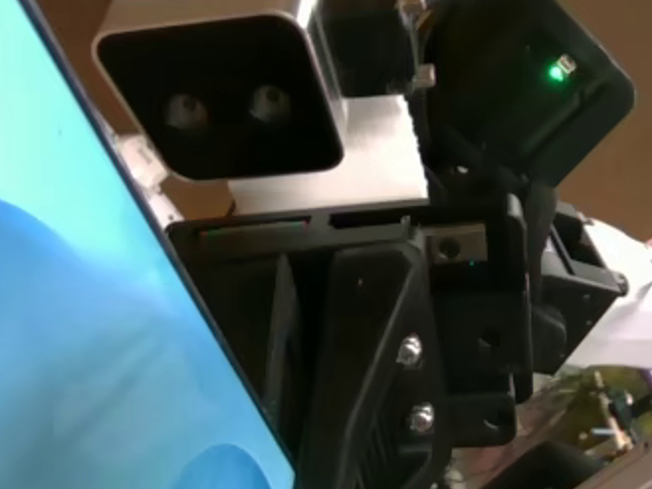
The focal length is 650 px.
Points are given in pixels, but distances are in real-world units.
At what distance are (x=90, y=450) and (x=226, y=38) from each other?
0.081 metres

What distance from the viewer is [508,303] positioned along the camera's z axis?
166 mm

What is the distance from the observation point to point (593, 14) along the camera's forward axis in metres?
0.832

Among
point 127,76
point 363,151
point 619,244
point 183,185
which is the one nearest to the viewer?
point 127,76

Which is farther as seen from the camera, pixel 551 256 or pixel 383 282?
pixel 551 256

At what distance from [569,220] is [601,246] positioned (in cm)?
2.0

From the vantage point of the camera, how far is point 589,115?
0.196 m

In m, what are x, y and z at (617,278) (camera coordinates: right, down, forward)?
(0.131, 0.015, 0.273)

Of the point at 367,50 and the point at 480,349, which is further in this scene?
the point at 480,349

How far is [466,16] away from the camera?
18.9cm

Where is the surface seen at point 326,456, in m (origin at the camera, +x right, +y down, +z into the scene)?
(0.000, 0.039, 0.117)

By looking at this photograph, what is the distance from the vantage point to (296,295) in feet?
0.501

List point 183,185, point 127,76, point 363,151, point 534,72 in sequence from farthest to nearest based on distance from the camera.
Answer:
point 183,185
point 534,72
point 363,151
point 127,76

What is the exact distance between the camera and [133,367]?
0.247 ft

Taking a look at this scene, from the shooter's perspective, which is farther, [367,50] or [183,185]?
[183,185]

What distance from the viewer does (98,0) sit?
0.792 metres

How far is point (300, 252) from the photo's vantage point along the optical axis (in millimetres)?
154

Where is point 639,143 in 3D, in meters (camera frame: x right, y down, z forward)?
(0.454, -0.148, 0.878)

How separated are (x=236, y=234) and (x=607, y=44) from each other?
0.835 metres

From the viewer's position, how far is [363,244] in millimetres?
151

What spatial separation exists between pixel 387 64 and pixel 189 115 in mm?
42

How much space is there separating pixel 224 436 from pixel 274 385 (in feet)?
0.114
